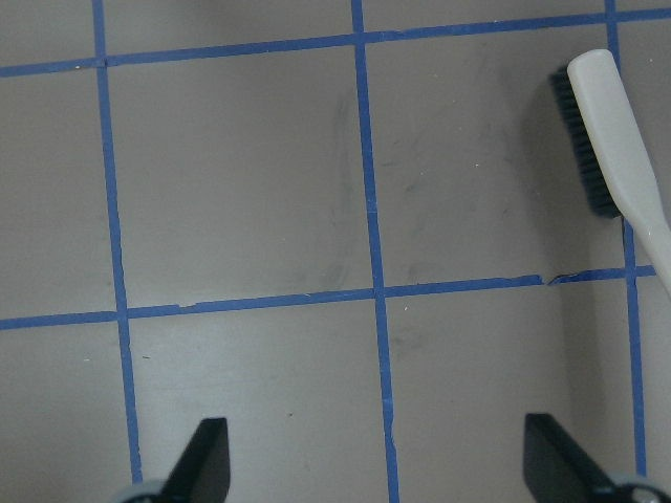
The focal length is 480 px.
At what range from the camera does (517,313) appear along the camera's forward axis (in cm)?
45.9

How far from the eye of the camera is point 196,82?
0.454m

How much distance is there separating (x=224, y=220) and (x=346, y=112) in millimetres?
153

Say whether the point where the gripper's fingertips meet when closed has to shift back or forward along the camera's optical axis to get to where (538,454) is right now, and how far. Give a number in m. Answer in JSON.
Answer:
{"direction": "back", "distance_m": 0.024}

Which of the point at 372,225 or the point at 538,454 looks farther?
the point at 372,225

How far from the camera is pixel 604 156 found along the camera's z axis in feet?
1.335

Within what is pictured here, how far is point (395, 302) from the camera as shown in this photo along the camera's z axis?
0.460 meters

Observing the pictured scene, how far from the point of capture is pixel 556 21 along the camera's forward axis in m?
0.450

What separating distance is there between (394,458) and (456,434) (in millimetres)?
64

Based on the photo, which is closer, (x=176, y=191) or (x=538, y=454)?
(x=538, y=454)

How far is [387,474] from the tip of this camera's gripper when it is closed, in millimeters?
345

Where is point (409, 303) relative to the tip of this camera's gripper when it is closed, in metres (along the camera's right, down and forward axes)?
(0.053, -0.008, 0.300)

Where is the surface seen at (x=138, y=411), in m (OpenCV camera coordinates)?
(-0.195, 0.157, 0.464)

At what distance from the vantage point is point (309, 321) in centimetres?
46.1

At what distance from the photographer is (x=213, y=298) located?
1.510ft

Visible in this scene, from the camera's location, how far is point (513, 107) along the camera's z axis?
0.453 meters

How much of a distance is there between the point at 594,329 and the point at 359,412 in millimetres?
238

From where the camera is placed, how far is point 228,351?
0.462m

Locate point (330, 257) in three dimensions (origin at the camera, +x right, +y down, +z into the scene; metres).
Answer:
(-0.010, 0.009, 0.459)

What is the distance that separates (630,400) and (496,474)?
146 millimetres

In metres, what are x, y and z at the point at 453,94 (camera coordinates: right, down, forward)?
(0.104, -0.144, 0.453)

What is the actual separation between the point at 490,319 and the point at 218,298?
0.258 m

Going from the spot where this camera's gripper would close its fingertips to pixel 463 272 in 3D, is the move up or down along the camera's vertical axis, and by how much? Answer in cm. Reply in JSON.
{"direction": "up", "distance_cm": 3.7}

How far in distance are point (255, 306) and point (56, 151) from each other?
0.238 m
